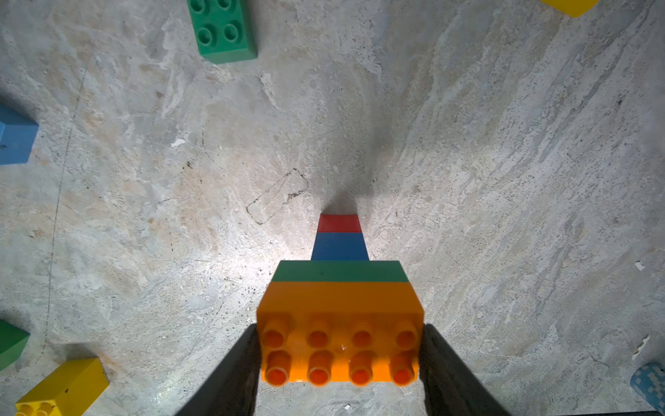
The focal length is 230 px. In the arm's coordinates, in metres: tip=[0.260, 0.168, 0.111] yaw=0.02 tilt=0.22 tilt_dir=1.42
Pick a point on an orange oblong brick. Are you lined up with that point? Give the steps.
Orange oblong brick: at (340, 335)
Where the gripper would land: (340, 338)
Error right in the image ≈ 0.000 m
Error up in the image ≈ 0.006 m
Image right, in the arm's axes = (cos(yaw), sin(yaw)) = (cos(0.02), sin(0.02)) = (1.000, 0.020)
Image up, in the arm's axes = (-sin(yaw), cos(yaw)) = (-0.020, 1.000)
Move = error right × image right + error up × image up = 0.000 × (1.000, 0.020) + 0.006 × (-0.020, 1.000) = (0.000, 0.006) m
Goal = tip + move = (0.260, 0.168) + (0.000, 0.006) = (0.260, 0.174) m
Distance to move = √(0.000² + 0.006²) = 0.006 m
Lined up (within 0.02 m)? 0.006 < 0.02, so yes
